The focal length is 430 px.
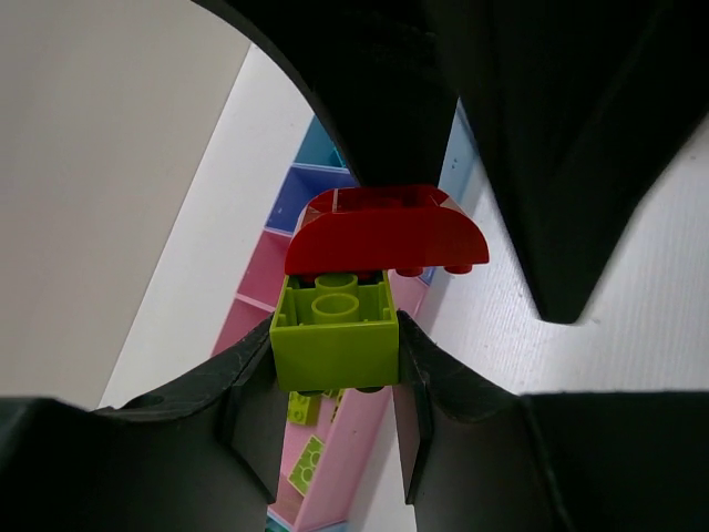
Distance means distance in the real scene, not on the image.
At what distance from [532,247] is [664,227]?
12.45 inches

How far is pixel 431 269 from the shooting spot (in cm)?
41.4

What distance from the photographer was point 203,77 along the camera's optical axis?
2.156ft

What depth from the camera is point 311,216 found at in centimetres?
13.3

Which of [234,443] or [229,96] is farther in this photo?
[229,96]

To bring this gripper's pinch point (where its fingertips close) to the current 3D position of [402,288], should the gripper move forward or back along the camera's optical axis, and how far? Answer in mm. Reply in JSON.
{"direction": "forward", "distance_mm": 223}

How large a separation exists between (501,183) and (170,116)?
65.2cm

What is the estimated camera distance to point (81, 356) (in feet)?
1.884

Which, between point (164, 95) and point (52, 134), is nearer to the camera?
point (52, 134)

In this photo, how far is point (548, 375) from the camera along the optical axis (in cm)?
33.7

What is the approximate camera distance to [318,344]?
4.35 inches

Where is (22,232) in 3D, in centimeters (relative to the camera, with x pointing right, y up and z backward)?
(-38.9, 4.6, -49.8)

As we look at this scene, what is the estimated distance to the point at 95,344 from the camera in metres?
0.588

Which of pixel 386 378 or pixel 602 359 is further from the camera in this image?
pixel 602 359

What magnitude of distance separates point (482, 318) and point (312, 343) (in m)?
0.294

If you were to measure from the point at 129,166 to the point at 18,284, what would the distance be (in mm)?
199

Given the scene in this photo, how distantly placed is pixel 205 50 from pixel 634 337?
2.198 feet

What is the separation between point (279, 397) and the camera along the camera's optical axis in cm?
12.2

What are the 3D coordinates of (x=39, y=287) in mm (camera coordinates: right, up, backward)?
(-387, -19, -521)

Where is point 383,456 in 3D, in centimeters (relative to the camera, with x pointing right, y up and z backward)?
(2.3, -16.2, -38.0)

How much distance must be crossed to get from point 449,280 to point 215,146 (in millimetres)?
452

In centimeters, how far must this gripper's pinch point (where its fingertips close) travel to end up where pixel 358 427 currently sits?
24.0

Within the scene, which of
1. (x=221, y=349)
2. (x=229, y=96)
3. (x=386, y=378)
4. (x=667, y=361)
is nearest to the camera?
(x=386, y=378)

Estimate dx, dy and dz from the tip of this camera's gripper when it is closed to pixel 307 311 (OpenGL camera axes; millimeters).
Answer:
(-9, 5, 22)

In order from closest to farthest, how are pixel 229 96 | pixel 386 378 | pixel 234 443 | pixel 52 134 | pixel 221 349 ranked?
pixel 234 443, pixel 386 378, pixel 221 349, pixel 52 134, pixel 229 96

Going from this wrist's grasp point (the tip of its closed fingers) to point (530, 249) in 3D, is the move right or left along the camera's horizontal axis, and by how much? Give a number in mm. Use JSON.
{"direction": "right", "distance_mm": 41}

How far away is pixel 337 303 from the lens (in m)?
0.124
